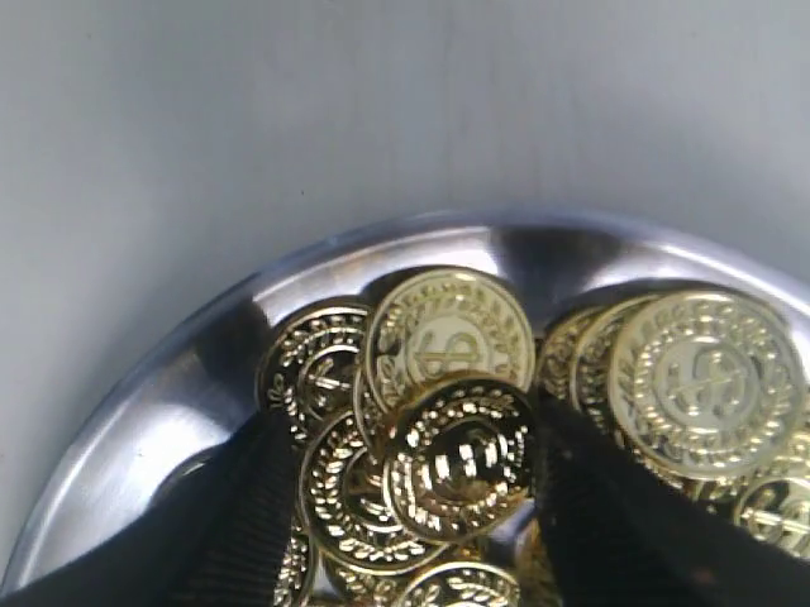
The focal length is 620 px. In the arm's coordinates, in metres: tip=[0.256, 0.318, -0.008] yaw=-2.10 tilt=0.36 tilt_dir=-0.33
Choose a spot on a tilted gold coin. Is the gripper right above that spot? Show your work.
Tilted gold coin: pixel (458, 459)
Going straight down, the gripper lands at: (411, 454)
Offset right in the picture ≈ 0.009 m
Offset up in the picture ≈ 0.001 m
Picture right, in the arm's axes = (cos(yaw), sin(yaw)) = (cos(-2.10), sin(-2.10)) = (-0.505, -0.863)
Picture up, in the arm's axes = (-sin(yaw), cos(yaw)) = (0.863, -0.505)
Move = offset right * picture right + offset up * picture up = 0.009 * (-0.505, -0.863) + 0.001 * (0.863, -0.505) = (-0.004, -0.008) m
New position = tip + move = (0.256, 0.318) + (-0.004, -0.008) = (0.252, 0.310) m
Length of the move = sqrt((-0.004)^2 + (-0.008)^2) = 0.009 m
Lined up (within 0.02 m)? 0.009 < 0.02, so yes
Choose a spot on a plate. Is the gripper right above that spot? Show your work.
Plate: pixel (166, 405)
Going straight down, the gripper lands at: (411, 454)
Offset right in the picture ≈ -0.049 m
Offset up in the picture ≈ 0.007 m
Picture right, in the arm's axes = (cos(yaw), sin(yaw)) = (cos(-2.10), sin(-2.10)) = (-0.505, -0.863)
Picture up, in the arm's axes = (-sin(yaw), cos(yaw)) = (0.863, -0.505)
Move = offset right * picture right + offset up * picture up = -0.049 * (-0.505, -0.863) + 0.007 * (0.863, -0.505) = (0.031, 0.039) m
New position = tip + move = (0.256, 0.318) + (0.031, 0.039) = (0.287, 0.357) m
Length of the move = sqrt(0.031^2 + 0.039^2) = 0.050 m
Lined up (within 0.02 m)? 0.050 >= 0.02, so no
